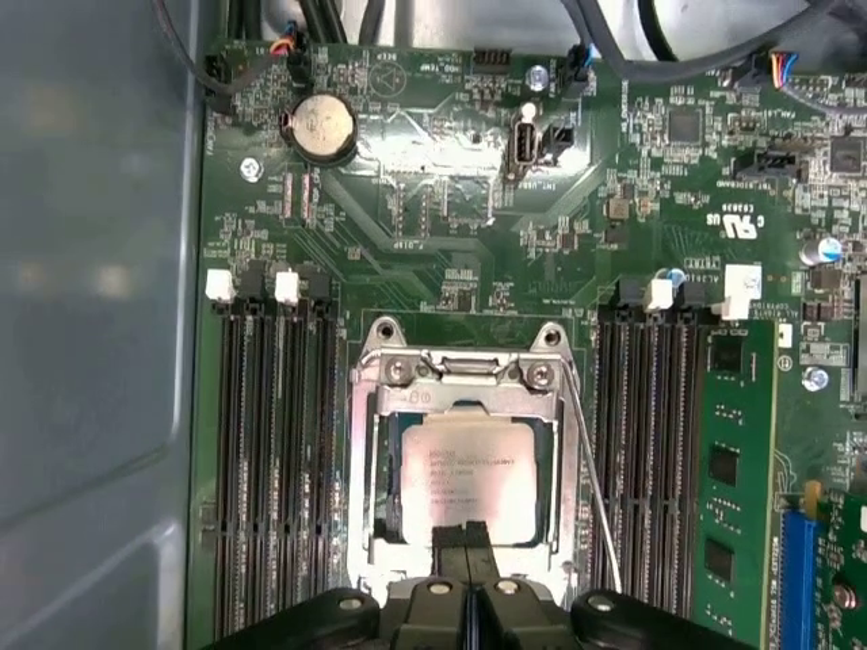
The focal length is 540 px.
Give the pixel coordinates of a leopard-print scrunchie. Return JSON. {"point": null}
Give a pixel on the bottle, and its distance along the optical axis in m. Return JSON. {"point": null, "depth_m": null}
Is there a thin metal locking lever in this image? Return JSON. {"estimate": true}
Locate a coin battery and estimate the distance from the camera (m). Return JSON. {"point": [323, 126], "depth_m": 0.173}
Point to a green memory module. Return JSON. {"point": [737, 474]}
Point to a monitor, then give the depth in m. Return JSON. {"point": null, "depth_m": null}
